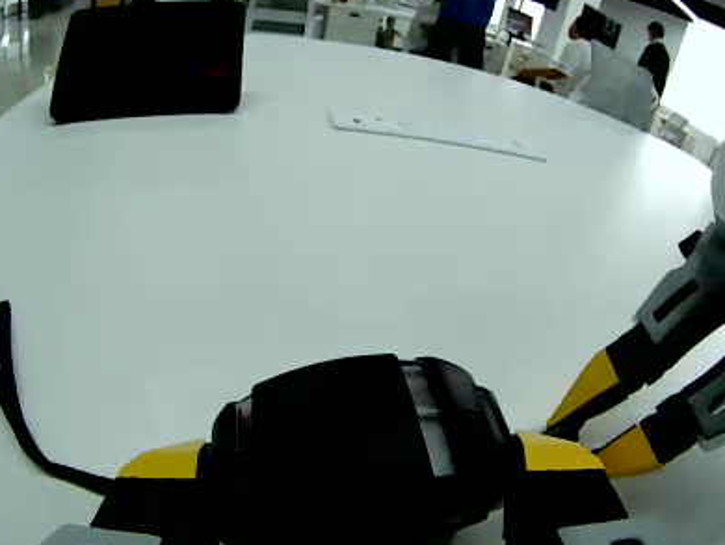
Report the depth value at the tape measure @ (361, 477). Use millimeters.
71 millimeters
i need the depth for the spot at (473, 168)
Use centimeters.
40.4 centimeters
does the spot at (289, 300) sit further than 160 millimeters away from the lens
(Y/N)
Y
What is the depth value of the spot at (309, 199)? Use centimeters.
29.1 centimeters
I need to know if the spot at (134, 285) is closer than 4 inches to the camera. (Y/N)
N
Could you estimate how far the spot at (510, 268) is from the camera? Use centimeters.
27.8 centimeters
